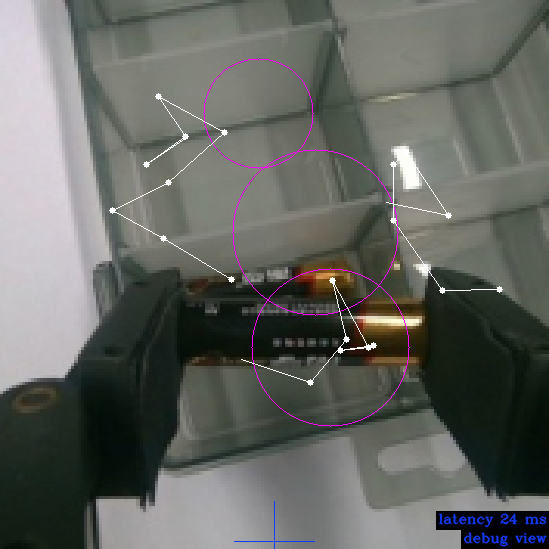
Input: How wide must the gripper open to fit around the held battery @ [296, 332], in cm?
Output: 1.1 centimetres
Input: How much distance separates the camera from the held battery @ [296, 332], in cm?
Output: 8.4 centimetres
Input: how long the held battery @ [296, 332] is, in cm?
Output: 4.3 centimetres
